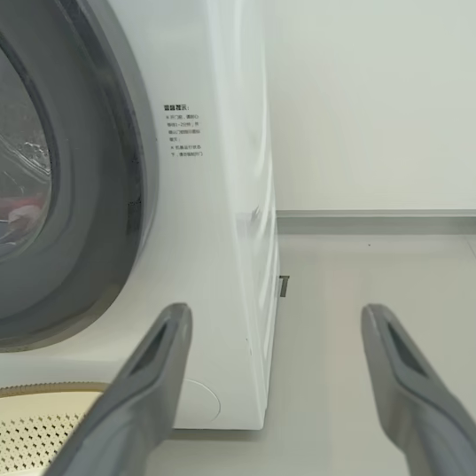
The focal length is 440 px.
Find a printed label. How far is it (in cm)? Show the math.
Location: (183, 119)
Opposite edges: (181, 104), (186, 157)
Span in pixels = sqrt((186 - 181)^2 + (157 - 104)^2) = 53 px
Actual span ≈ 4.2 cm
Distance = focal length * actual span / span in pixels = 440 * 4.2 / 53 = 34.9 cm
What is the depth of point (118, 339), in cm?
50.1
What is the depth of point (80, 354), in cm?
51.9
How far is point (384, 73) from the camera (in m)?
0.833
